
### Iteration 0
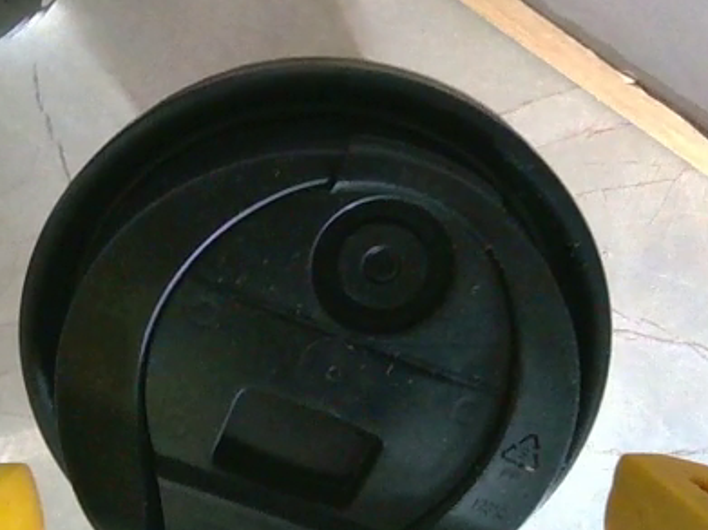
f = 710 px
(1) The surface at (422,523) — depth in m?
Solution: 0.102 m
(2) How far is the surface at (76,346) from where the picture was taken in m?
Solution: 0.091 m
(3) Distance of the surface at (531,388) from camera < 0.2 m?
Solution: yep

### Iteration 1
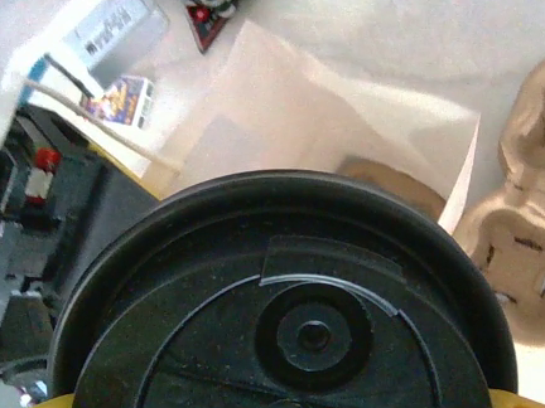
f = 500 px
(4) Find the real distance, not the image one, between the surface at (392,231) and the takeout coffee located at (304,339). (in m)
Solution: 0.024 m

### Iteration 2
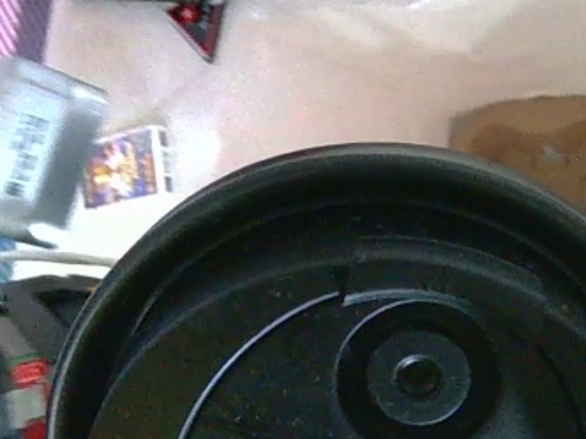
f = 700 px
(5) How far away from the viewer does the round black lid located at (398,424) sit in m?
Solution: 0.075 m
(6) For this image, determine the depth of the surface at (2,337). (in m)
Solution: 0.178 m
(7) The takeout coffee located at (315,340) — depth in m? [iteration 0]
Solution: 0.093 m

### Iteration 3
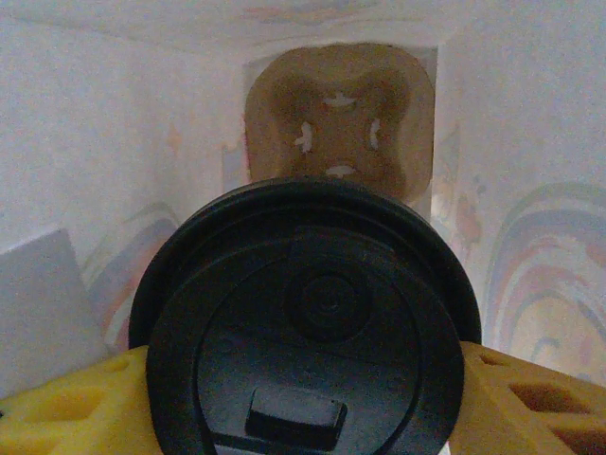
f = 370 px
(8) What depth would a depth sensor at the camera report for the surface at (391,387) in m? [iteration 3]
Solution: 0.077 m
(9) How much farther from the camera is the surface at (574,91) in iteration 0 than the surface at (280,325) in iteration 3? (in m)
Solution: 0.130 m
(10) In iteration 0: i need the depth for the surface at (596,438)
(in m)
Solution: 0.247 m
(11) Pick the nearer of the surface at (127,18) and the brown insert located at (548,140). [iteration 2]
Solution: the brown insert located at (548,140)
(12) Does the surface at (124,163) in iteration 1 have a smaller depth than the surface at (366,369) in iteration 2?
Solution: nope
